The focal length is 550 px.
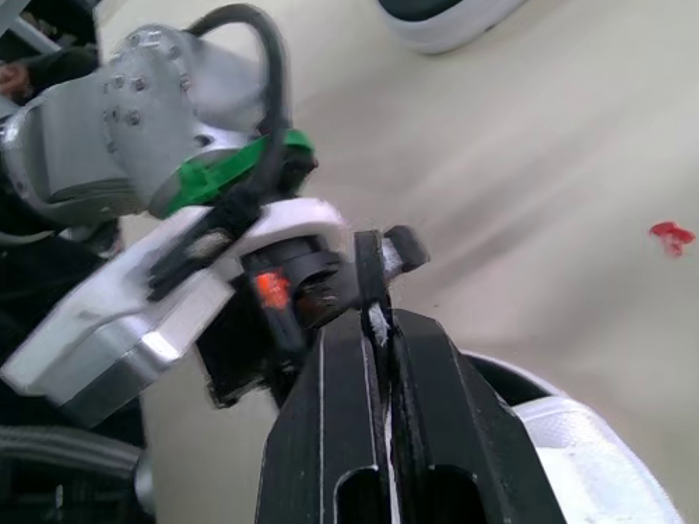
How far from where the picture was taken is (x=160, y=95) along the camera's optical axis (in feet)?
0.624

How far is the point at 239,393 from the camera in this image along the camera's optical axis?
0.181 metres

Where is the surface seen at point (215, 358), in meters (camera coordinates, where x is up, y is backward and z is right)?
(-0.032, -0.176, -0.044)

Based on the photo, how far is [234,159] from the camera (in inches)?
7.18

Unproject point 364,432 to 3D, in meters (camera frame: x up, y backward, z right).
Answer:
(-0.021, -0.066, 0.002)

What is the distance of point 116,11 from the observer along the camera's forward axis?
0.563 meters

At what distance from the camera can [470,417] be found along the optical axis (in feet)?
0.221

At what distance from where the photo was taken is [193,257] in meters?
0.141

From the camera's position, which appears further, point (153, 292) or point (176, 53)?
point (176, 53)

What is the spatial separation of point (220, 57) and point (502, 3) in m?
0.167

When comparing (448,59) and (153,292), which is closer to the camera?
(153,292)

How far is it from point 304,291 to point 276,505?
4.53 inches

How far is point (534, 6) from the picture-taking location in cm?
28.7

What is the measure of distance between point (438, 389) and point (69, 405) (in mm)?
104

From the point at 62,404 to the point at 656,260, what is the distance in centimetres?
20.7

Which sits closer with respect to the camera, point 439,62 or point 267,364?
point 267,364

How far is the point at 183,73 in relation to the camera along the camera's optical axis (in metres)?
0.187

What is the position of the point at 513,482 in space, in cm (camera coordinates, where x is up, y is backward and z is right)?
(-2.5, -6.1, 1.9)

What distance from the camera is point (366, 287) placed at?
9.7cm

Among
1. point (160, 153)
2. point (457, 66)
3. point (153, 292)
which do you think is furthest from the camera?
point (457, 66)

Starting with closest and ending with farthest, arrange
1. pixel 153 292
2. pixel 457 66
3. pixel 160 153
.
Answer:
pixel 153 292 → pixel 160 153 → pixel 457 66

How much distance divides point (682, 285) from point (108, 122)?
0.220 m

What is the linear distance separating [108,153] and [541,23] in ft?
0.713
